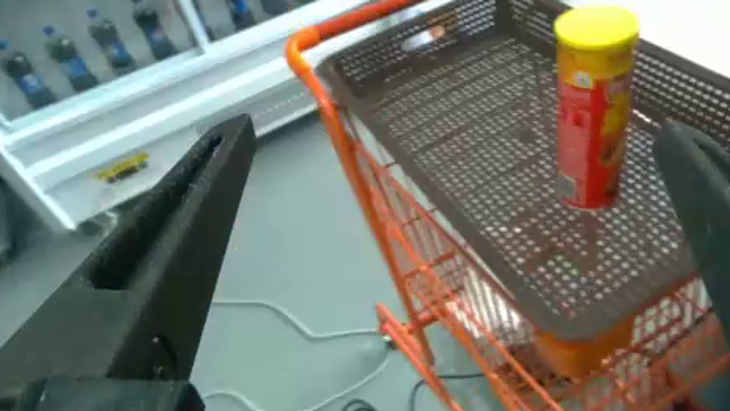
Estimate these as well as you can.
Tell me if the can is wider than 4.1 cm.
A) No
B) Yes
B
